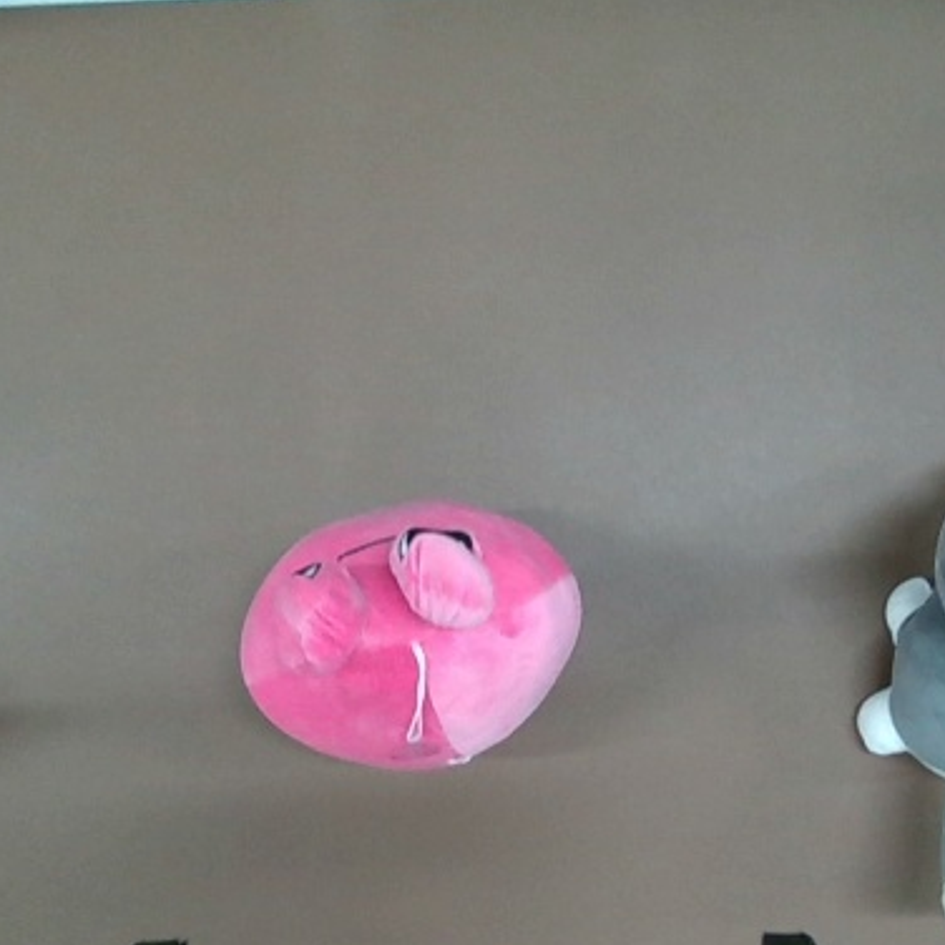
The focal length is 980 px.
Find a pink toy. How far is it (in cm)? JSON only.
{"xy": [413, 632], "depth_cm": 46.4}
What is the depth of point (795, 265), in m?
0.604
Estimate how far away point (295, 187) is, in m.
0.609
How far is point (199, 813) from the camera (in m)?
0.629
